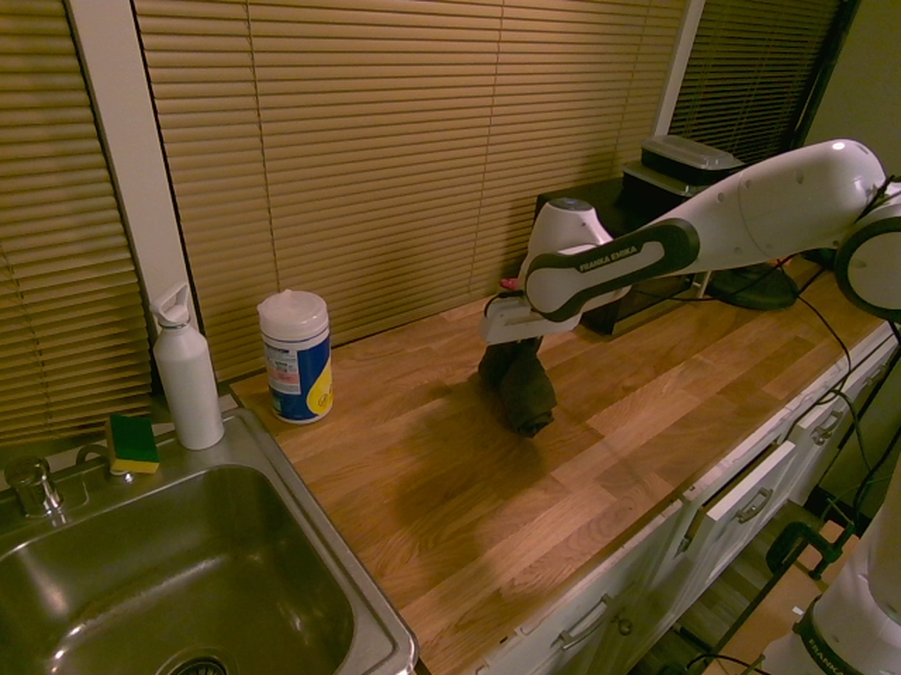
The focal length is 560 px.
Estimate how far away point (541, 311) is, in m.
0.782
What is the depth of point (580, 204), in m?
0.831
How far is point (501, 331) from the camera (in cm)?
93.5
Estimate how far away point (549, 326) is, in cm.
98.4
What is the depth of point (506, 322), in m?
0.930
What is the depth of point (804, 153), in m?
0.570
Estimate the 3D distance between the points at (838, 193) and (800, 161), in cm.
5.1
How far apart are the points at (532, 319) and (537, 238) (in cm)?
15.6
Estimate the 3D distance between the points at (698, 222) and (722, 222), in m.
0.024
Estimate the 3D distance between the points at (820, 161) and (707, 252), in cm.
13.5
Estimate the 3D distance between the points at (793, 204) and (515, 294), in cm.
42.7
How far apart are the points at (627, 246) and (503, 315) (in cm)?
27.8
